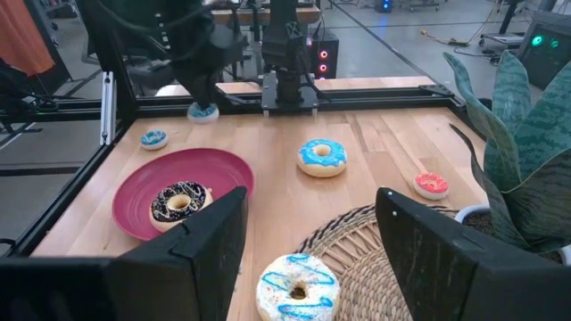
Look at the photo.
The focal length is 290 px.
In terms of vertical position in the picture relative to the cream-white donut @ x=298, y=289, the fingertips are further up.
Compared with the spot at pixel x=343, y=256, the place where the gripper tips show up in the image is higher.
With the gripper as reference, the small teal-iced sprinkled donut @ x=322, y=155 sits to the right.
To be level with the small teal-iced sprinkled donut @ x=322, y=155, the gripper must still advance 0.363 meters.
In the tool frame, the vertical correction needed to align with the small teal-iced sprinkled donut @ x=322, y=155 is 0.111 meters down.
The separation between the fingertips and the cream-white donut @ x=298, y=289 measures 0.219 meters.
